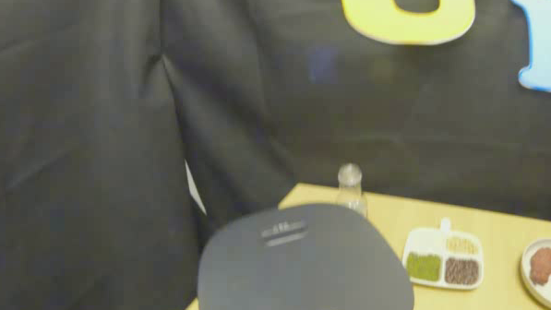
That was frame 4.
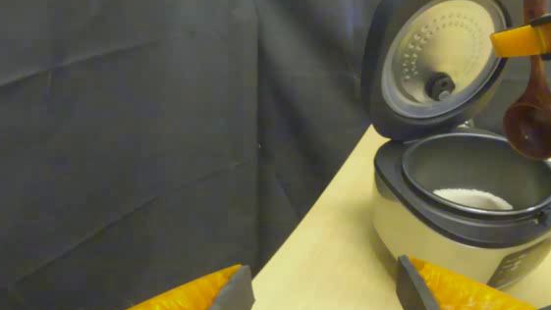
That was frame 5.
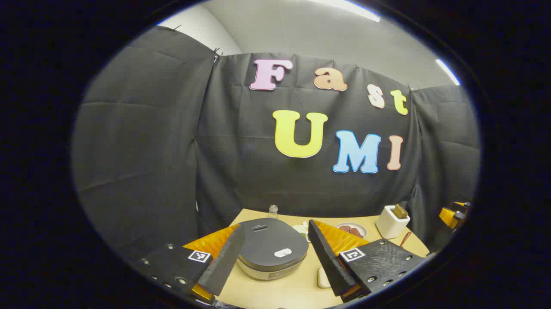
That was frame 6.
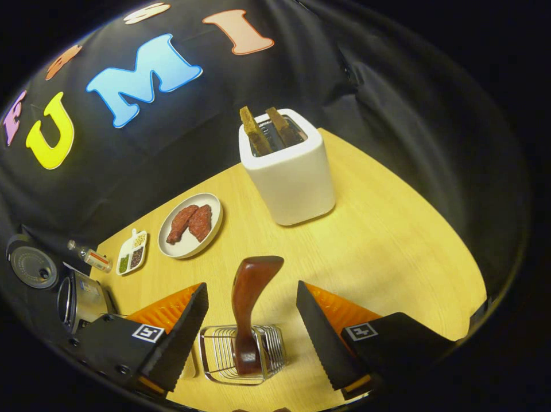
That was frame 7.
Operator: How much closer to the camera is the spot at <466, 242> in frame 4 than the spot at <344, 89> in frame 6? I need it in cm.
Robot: 27.5
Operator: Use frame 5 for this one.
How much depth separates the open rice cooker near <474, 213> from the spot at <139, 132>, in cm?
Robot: 40.1
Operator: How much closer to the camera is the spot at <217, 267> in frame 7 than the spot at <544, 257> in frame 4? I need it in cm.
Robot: 7.1
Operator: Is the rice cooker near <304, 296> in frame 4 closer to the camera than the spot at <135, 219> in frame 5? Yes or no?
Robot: yes
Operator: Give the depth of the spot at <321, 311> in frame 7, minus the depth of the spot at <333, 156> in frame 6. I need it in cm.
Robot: -75.9
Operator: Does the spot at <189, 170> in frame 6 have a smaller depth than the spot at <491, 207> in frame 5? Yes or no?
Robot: no
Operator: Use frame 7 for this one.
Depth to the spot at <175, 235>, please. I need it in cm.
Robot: 40.0
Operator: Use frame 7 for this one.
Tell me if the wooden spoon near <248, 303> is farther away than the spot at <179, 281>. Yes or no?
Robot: no
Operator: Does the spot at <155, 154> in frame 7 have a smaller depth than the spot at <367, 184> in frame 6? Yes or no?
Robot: yes
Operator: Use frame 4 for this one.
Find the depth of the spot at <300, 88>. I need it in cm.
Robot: 75.4
